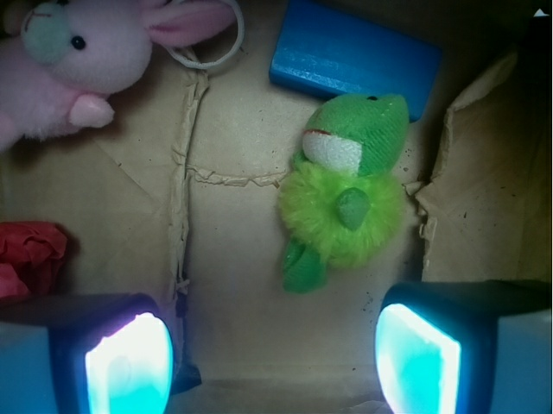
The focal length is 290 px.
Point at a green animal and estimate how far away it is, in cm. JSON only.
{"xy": [345, 193], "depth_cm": 8.6}
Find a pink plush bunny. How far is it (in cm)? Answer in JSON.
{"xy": [79, 56], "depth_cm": 8.1}
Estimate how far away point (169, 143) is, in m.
0.12
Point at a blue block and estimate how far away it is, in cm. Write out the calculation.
Pixel: (353, 56)
Edges: (279, 37), (431, 85)
Apparent span = √((431 − 279)² + (85 − 37)²) = 159 px
True span ≈ 6.2 cm
Distance from the camera = focal length × true span / apparent span = 290 × 6.2 / 159 = 11.3 cm
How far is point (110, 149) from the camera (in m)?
0.12
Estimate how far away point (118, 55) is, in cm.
8.6
